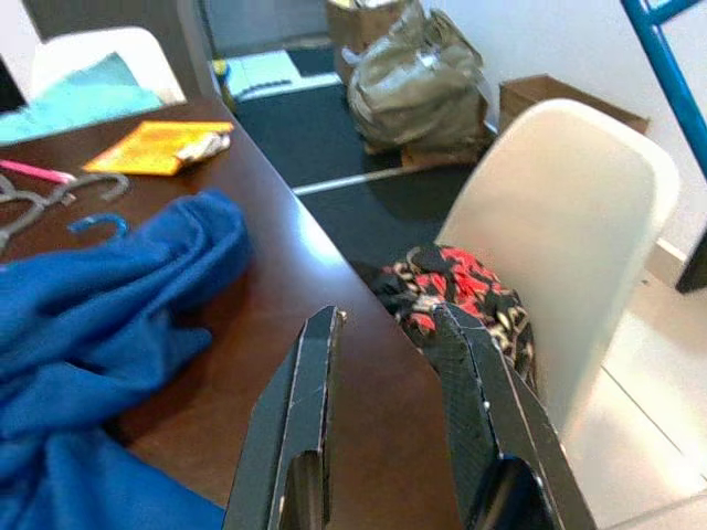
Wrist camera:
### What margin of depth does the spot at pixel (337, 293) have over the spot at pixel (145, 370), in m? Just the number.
0.078

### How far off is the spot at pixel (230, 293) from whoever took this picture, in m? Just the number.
0.345

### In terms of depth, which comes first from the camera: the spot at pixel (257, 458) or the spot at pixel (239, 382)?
spot at pixel (257, 458)

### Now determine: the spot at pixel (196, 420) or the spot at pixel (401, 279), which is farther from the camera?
spot at pixel (401, 279)

